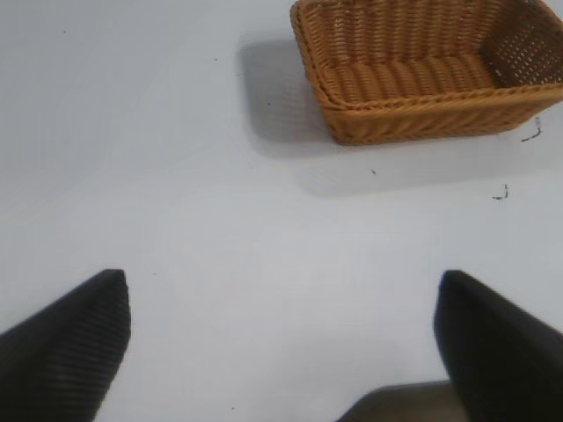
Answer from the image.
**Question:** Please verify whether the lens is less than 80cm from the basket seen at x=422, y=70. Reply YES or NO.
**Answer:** YES

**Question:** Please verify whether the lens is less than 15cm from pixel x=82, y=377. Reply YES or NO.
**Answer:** YES

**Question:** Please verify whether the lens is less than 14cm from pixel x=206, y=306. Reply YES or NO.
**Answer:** NO

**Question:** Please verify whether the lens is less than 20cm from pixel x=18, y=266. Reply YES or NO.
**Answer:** NO

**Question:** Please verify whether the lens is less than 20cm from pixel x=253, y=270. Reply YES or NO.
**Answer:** NO

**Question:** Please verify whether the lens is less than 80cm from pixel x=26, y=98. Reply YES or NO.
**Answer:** YES

